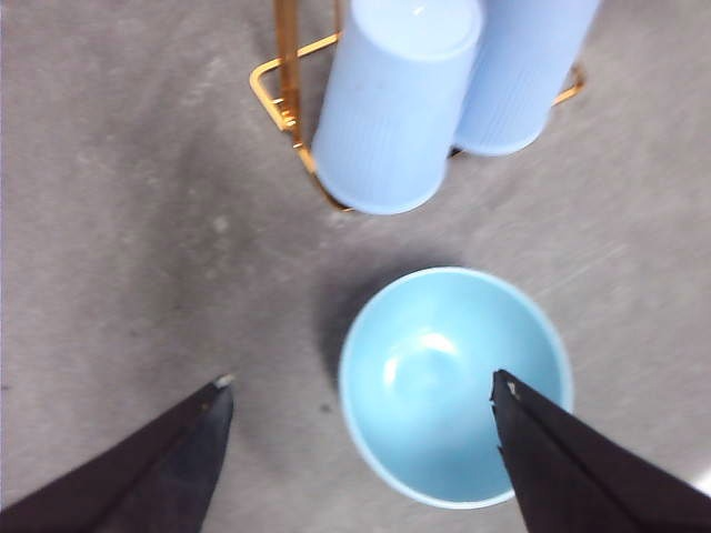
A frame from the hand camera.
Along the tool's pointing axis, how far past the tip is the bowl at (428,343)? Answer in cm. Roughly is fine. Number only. 18
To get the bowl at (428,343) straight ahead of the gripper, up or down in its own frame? down
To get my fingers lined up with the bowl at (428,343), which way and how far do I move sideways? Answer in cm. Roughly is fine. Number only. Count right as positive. +4
